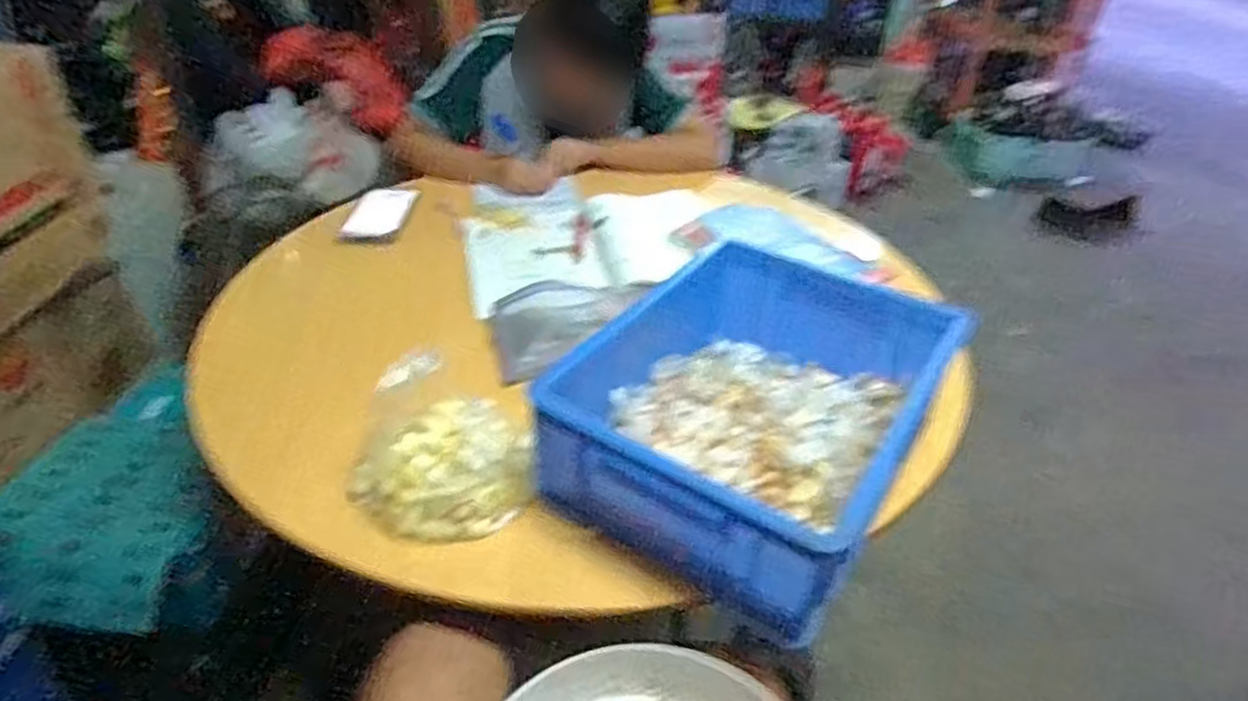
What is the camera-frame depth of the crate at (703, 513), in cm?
66.0
